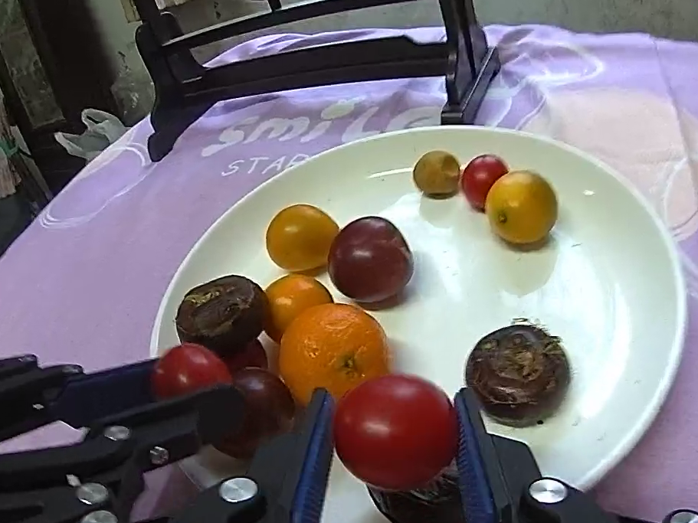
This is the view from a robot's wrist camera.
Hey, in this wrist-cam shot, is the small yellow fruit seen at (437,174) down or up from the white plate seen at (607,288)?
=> up
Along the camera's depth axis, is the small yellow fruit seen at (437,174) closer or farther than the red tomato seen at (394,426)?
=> farther
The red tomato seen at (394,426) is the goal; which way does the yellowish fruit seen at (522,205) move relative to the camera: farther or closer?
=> closer
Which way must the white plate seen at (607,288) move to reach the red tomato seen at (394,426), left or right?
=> left
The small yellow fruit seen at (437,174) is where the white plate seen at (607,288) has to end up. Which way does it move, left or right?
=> left
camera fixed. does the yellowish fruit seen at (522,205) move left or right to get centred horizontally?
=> left
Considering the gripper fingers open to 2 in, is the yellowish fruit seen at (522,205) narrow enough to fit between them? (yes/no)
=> yes
